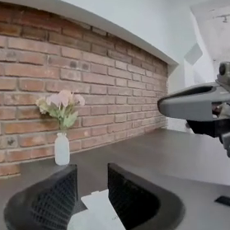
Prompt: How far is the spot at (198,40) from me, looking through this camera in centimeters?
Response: Approximately 112.7 centimetres

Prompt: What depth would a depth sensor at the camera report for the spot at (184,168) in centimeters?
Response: Approximately 49.1 centimetres

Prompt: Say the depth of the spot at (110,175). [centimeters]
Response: Approximately 10.5 centimetres

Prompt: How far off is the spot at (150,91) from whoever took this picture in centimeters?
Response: Approximately 109.3 centimetres

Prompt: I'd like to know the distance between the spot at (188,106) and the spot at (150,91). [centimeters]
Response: Approximately 98.5 centimetres

